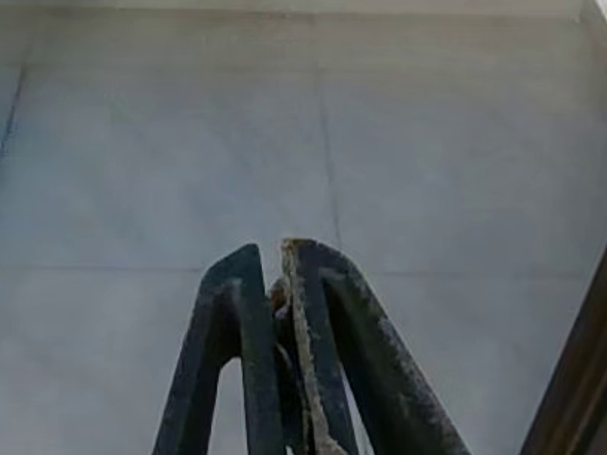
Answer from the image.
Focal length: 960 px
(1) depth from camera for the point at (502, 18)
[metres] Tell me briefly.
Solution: The camera sees the point at (502, 18) at a depth of 1.980 m.
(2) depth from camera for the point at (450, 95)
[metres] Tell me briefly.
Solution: The camera sees the point at (450, 95) at a depth of 1.797 m.
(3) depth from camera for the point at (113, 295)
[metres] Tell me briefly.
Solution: The camera sees the point at (113, 295) at a depth of 1.395 m.
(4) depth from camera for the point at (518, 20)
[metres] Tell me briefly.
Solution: The camera sees the point at (518, 20) at a depth of 1.981 m.
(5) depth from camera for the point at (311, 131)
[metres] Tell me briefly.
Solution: The camera sees the point at (311, 131) at a depth of 1.699 m.
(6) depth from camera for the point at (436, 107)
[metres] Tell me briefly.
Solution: The camera sees the point at (436, 107) at a depth of 1.766 m.
